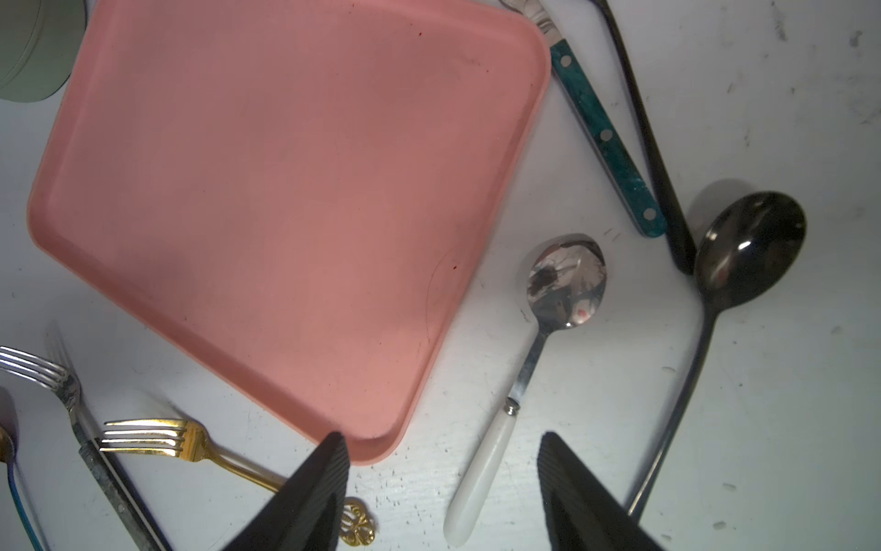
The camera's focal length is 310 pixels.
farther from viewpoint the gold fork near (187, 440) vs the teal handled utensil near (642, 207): the gold fork
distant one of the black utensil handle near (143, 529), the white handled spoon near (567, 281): the black utensil handle
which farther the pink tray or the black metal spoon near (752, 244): the pink tray
